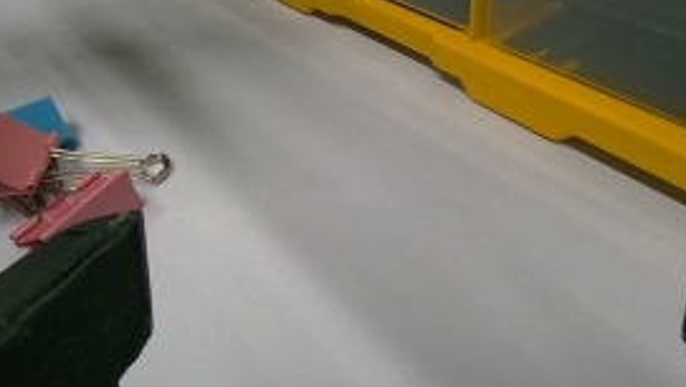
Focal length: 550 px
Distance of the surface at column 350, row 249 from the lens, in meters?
Roughly 0.204 meters from the viewpoint.
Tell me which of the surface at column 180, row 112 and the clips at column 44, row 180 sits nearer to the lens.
The clips at column 44, row 180 is the nearer one.
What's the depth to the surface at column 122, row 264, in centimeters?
Roughly 8.2 centimeters.
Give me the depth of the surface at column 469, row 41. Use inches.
10.2 inches, roughly.
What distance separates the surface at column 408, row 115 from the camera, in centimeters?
Roughly 26.3 centimeters.
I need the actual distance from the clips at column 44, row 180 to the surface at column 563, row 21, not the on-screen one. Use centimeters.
~22.9 centimeters
